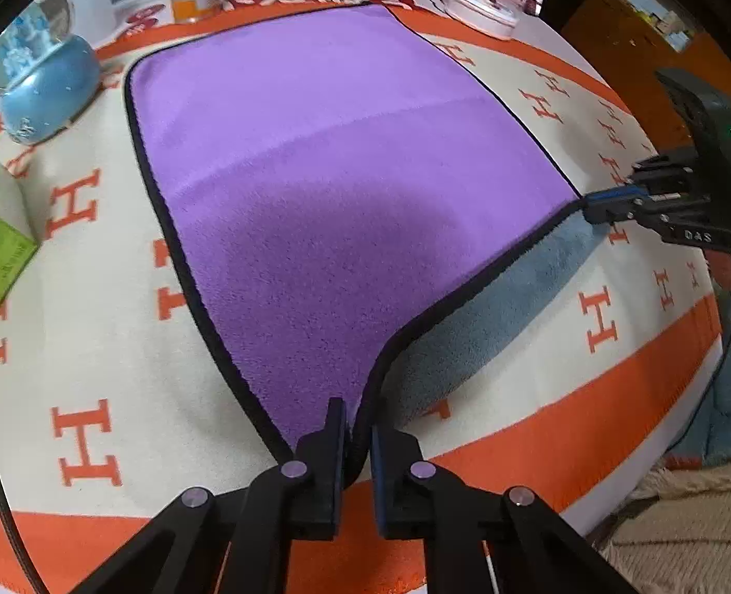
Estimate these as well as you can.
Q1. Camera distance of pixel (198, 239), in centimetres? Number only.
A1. 14.4

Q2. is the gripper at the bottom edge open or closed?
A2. It's mostly closed, with the cloth's edge pinched between its jaws.

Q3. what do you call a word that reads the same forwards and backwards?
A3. It's called a palindrome.

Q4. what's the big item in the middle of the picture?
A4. It's a purple cloth with a black border and a grey-blue underside.

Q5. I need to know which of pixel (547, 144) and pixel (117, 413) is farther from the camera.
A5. pixel (547, 144)

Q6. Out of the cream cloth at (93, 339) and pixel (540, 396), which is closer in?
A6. cream cloth at (93, 339)

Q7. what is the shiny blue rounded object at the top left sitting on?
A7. It's sitting on the white and orange tablecloth with the H pattern.

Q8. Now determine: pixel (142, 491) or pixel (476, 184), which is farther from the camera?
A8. pixel (476, 184)

